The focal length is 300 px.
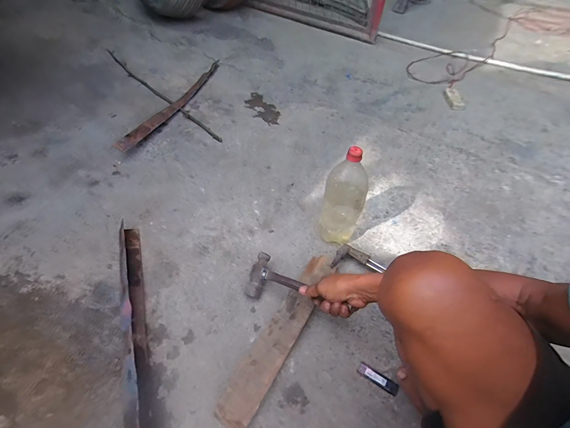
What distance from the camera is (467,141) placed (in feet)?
3.577

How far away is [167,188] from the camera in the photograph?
0.925 m

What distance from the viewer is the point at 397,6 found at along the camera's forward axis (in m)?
1.815

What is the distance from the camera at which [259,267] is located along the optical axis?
71.1 centimetres

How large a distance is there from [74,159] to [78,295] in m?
0.518

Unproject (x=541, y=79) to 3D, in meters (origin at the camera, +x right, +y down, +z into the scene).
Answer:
(1.220, -0.637, 1.421)

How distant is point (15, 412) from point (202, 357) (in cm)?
35.3

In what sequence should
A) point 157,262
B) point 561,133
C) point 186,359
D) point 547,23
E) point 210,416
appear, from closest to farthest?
1. point 210,416
2. point 186,359
3. point 157,262
4. point 561,133
5. point 547,23

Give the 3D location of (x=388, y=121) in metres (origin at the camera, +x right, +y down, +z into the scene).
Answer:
(0.405, -0.361, 1.165)

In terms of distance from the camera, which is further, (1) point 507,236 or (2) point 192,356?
(1) point 507,236

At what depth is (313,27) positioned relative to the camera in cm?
165.2

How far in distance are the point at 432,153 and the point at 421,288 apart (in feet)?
2.879

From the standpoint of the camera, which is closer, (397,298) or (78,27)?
(397,298)

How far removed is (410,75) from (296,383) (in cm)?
136.7

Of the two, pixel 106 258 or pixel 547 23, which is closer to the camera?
pixel 106 258

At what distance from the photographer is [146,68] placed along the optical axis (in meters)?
1.380

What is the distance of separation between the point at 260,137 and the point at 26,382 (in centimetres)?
88.9

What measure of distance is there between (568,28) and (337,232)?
2.313 meters

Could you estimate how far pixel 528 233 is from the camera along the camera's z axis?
2.788 feet

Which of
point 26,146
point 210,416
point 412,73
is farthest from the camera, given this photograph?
point 412,73

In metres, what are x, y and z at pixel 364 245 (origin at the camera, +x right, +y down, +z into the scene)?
(0.216, 0.086, 0.817)

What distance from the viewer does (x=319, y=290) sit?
56.4 cm

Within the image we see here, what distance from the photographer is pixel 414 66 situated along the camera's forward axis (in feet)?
4.639
